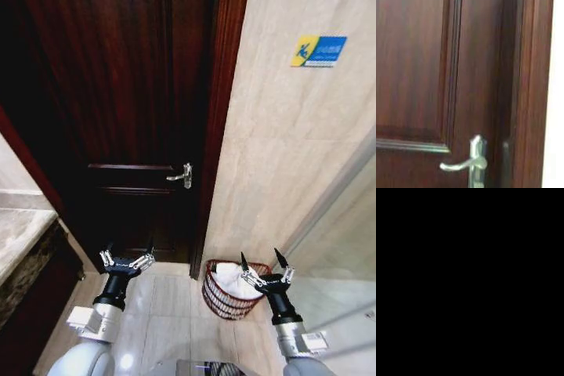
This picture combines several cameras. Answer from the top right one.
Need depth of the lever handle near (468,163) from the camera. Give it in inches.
25.5 in

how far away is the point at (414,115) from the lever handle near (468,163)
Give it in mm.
167 mm

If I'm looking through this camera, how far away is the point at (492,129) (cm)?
70.8 cm

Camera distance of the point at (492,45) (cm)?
72.3 cm

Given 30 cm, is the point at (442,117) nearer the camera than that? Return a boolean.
False

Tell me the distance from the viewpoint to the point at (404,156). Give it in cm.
65.7 cm

